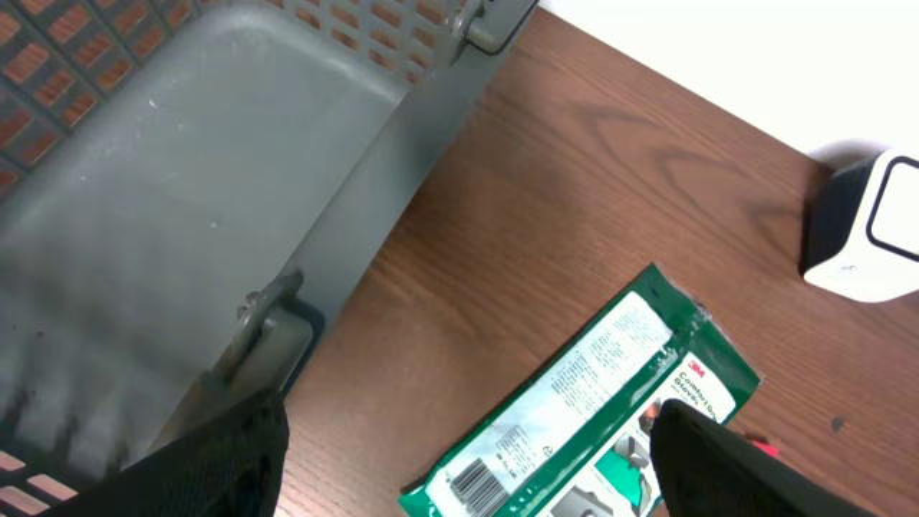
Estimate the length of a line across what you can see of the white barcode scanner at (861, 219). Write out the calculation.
True size ≈ 13.5 cm
Edge pixels: (861, 162), (861, 300)
Size in pixels = 300 - 162 = 138 px
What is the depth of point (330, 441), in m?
0.347
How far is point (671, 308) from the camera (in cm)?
42.2
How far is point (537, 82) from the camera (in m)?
0.476
